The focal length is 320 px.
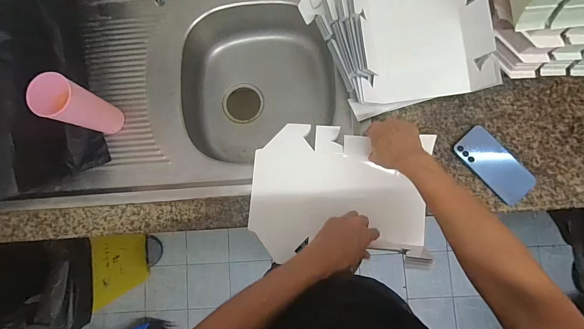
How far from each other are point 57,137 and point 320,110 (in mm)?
576

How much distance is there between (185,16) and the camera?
27.70 inches

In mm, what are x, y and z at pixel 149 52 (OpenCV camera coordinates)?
(-322, -253, 713)

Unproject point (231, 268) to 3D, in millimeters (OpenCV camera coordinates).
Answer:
(-283, 482, 1470)

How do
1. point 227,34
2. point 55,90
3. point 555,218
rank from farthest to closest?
1. point 555,218
2. point 227,34
3. point 55,90

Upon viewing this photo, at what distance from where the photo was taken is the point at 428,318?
1369 mm

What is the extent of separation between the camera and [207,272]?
4.824ft

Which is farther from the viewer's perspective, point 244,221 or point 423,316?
point 423,316

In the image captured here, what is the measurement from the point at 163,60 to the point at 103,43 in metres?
0.158

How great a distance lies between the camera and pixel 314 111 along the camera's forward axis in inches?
31.80

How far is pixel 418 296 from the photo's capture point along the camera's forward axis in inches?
54.42

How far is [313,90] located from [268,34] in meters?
0.184

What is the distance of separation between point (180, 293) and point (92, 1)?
3.966ft

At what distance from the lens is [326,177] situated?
643 millimetres

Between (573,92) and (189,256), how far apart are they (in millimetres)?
1451

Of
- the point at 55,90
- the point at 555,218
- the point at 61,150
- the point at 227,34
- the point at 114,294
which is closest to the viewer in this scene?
the point at 55,90

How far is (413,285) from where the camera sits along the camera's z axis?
1.390 m

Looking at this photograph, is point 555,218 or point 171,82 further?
point 555,218

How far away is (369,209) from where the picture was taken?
0.622 m

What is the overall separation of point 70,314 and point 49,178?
0.491 metres

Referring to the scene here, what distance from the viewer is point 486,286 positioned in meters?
0.389

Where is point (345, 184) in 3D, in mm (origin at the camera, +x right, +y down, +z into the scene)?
(107, 41, 635)

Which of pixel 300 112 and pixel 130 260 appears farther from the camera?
pixel 130 260
